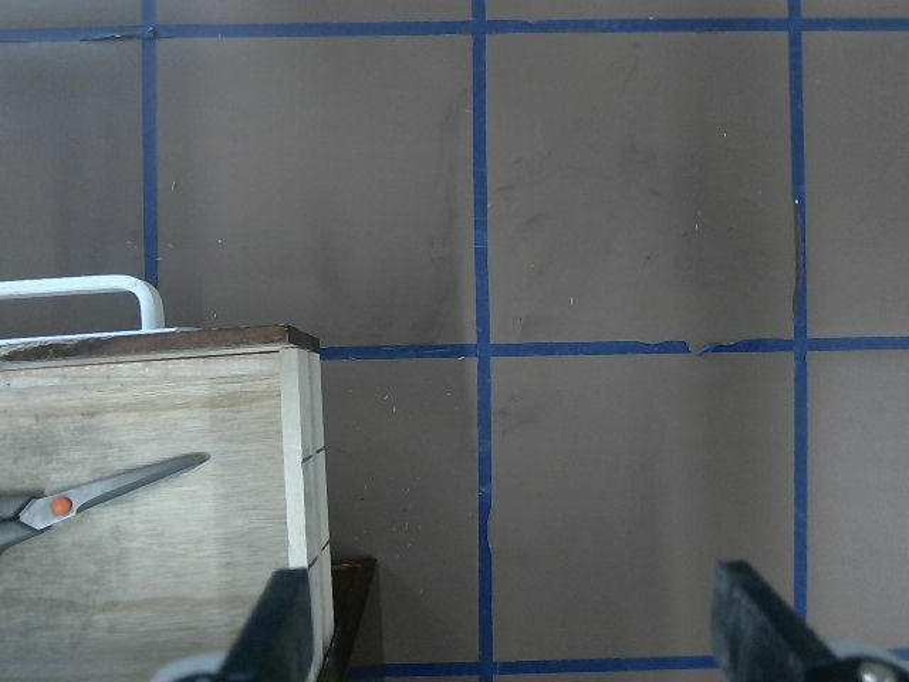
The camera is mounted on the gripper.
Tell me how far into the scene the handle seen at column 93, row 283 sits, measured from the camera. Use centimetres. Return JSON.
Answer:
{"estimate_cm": 43.5}
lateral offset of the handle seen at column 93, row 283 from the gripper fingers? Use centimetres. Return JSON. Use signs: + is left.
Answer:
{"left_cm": 25.5}
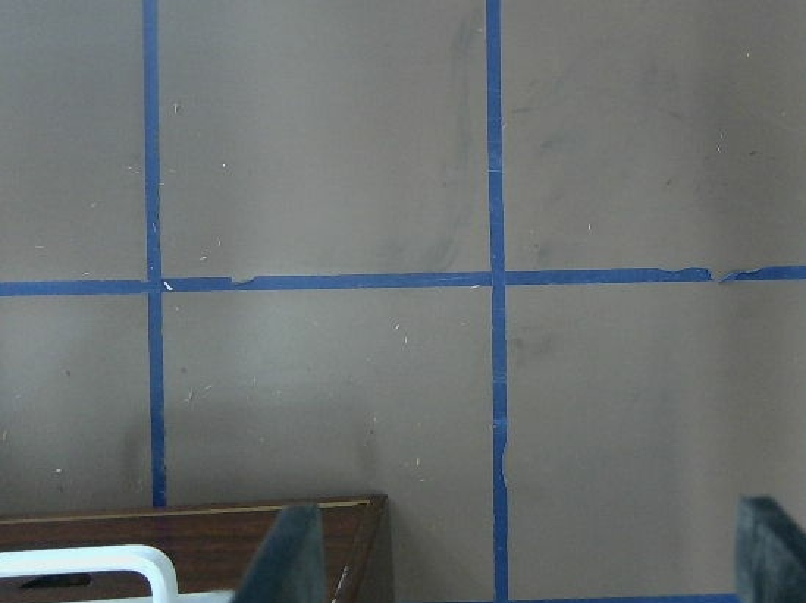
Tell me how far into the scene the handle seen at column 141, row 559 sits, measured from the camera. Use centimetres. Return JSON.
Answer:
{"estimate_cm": 35.6}
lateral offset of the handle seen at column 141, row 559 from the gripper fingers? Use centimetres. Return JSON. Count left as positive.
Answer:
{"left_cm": 18.7}
